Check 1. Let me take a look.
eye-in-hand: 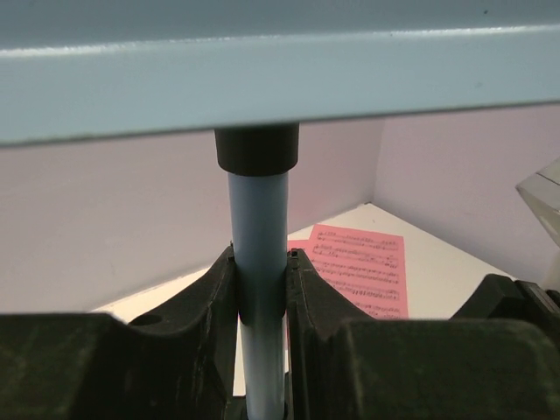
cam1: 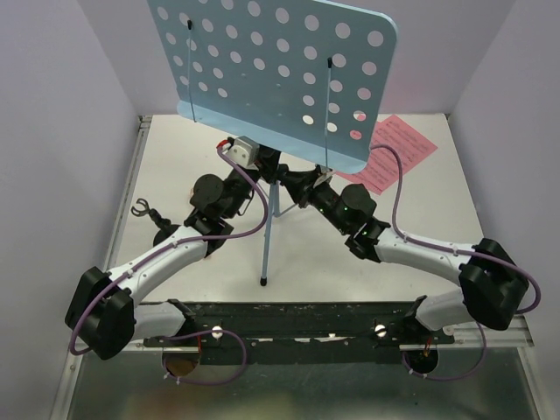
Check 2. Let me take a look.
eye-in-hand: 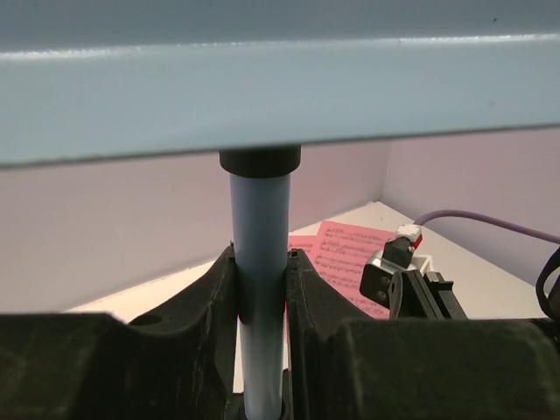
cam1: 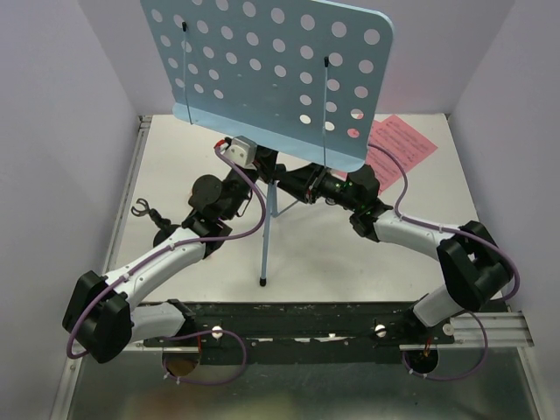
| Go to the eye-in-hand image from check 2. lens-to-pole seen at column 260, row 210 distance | 0.110 m. |
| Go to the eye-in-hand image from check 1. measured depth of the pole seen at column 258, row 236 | 0.115 m. |
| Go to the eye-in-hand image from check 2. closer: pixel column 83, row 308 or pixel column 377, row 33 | Pixel column 377, row 33. |
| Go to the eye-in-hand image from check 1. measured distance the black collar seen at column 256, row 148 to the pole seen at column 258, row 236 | 0.031 m. |
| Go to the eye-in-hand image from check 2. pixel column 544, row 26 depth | 0.084 m. |
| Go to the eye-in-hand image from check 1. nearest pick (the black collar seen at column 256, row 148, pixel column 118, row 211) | The black collar seen at column 256, row 148. |
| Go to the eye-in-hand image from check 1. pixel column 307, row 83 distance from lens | 0.080 m. |
